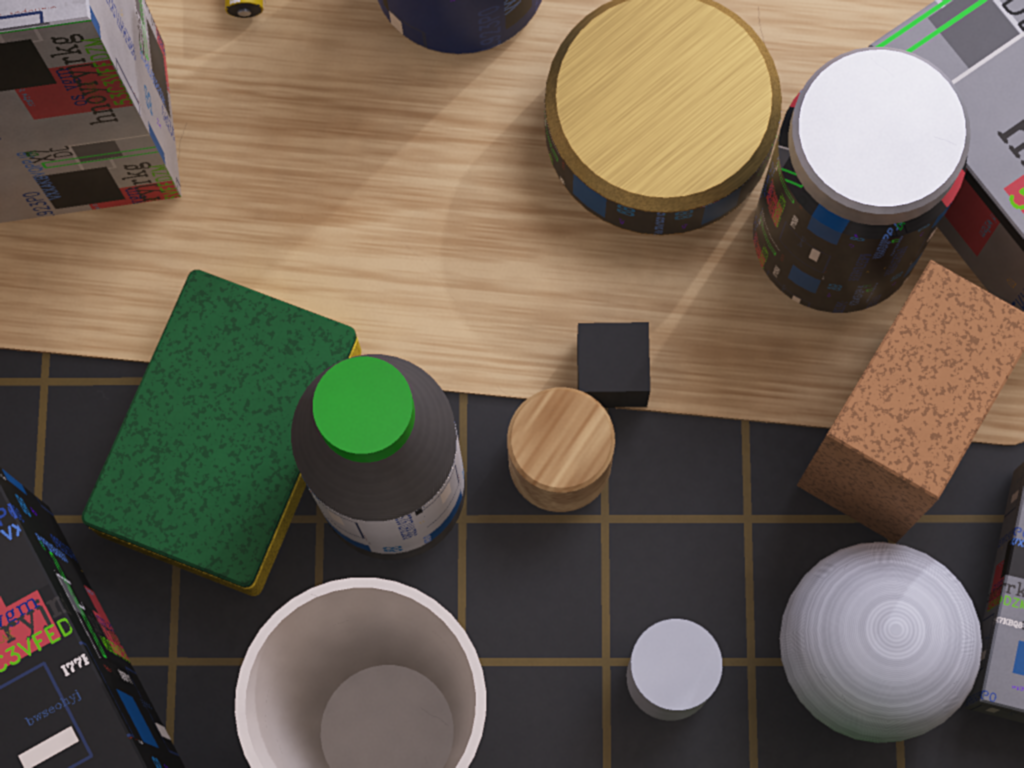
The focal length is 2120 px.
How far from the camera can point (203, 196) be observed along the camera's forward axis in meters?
0.79

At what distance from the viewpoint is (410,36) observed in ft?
2.59

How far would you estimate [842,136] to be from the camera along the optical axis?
66.8 cm

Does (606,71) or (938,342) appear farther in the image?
(606,71)

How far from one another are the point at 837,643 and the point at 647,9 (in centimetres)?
24.0

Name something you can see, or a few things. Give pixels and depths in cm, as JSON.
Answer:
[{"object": "box", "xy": [917, 404], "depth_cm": 67.6}, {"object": "can", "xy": [661, 113], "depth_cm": 75.4}]

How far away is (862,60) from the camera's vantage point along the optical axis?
2.212 feet

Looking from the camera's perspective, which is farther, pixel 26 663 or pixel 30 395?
pixel 30 395

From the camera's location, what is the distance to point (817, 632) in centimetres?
68.9

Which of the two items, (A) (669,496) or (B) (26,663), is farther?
(A) (669,496)

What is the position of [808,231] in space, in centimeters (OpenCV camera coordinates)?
(9.8, -5.0, 69.7)

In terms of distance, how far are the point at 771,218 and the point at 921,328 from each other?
7.3cm

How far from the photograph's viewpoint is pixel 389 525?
27.06 inches

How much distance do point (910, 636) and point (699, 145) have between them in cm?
19.1

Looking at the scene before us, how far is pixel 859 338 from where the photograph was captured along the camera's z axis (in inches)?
30.28

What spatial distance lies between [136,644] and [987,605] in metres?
0.30

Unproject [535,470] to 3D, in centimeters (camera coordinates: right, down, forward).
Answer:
(0.8, 2.9, 72.1)

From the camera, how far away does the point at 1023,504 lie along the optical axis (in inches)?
28.63
